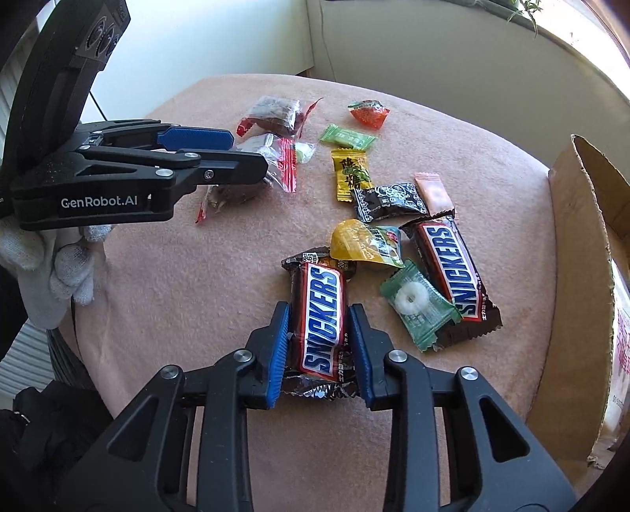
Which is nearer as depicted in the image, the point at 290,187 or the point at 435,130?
the point at 290,187

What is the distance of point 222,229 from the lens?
0.528ft

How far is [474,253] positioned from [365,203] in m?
0.080

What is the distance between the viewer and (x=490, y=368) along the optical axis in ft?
0.313

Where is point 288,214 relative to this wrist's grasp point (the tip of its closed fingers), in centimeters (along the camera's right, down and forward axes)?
(-2.0, -6.0, 3.4)

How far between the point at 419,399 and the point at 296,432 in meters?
0.071

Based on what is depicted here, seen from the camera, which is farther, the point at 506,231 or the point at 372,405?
the point at 506,231

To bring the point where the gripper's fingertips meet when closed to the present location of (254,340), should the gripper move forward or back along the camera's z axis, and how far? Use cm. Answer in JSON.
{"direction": "back", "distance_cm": 4.1}

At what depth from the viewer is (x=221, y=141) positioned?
163 mm

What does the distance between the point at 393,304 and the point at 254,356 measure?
7.5cm

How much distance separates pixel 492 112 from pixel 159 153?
68.8 cm

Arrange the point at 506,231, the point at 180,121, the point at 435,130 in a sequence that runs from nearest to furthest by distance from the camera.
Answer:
the point at 506,231
the point at 435,130
the point at 180,121

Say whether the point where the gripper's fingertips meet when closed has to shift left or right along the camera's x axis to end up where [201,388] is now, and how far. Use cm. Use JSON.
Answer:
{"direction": "left", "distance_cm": 3.9}

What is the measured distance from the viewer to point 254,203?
170mm

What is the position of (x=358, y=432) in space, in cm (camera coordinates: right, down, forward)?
(2.0, 8.8, 9.0)

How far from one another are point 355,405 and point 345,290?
0.058 m

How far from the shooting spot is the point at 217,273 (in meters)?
0.143

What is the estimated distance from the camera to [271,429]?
95mm

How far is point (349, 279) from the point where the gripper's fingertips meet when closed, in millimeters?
26

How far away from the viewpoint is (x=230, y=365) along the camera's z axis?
0.071 m

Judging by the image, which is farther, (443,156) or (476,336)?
(443,156)

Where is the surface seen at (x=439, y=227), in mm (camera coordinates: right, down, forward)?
(69, -12, 124)

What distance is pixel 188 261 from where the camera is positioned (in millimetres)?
149

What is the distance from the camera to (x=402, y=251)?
0.459 feet

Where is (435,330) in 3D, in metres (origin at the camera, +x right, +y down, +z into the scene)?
(0.055, 0.038, 0.099)

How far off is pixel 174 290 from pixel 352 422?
0.432 feet

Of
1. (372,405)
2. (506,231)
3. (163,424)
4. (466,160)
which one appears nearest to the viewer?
(163,424)
